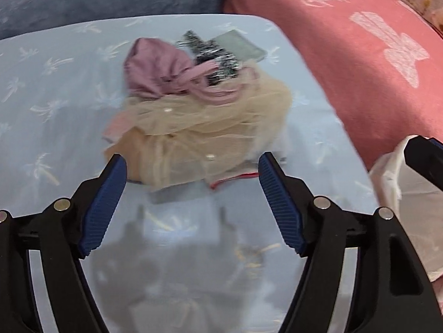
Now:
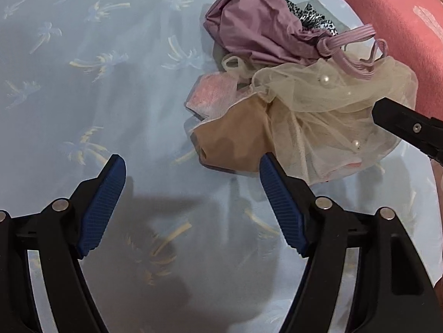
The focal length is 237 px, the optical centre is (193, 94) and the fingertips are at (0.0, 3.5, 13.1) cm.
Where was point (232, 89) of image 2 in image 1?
[132, 121]
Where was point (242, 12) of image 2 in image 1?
[139, 62]
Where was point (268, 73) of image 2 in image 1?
[137, 108]
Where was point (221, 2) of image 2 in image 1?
[130, 53]
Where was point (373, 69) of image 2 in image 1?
[235, 93]
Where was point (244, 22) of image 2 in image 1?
[141, 69]
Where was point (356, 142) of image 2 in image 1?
[209, 155]
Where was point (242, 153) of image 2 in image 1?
[134, 169]
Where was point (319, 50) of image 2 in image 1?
[174, 88]
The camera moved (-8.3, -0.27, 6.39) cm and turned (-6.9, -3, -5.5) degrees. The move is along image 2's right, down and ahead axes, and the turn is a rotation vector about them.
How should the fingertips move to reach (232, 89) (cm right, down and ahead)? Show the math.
Same point in image 1: (132, 121)
Lens distortion: small
With the camera's turn undone = (132, 121) rotated by (6.9, 3, 5.5) degrees = (144, 87)
Shift in x = 144 - 232 = -88 px
Pixels from centre = 144 - 193 = -49 px
Depth = (focal length * move right - pixels from centre * move ahead) / shift = (237 * (-8.3) - (-49) * 6.39) / (-88) = (-1967.1 - (-313.11)) / (-88) = -1653.99 / (-88) = 18.8 cm
Right of the camera = (x - centre x) * depth / focal length = (232 - 193) * 18.8 / 237 = 3.1 cm
Down from the camera = (y - centre y) * depth / focal length = (89 - 94) * 18.8 / 237 = -0.4 cm
From the fingertips = (right, down, depth) - fingertips = (3.1, -0.4, 18.8) - (0.0, 3.5, 13.1) = (3.1, -3.9, 5.7) cm
Is that point where the fingertips would close? no
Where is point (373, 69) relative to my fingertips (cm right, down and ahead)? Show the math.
Same point in image 1: (235, 93)
Lens distortion: too large to triangulate
Depth: about 12.5 cm
Right of the camera: about 12.2 cm
Down from the camera: about -1.7 cm
From the fingertips = (right, down, depth) - fingertips = (12.2, -1.7, 12.5) - (0.0, 3.5, 13.1) = (12.2, -5.2, -0.6) cm
Is that point where the fingertips would close? no
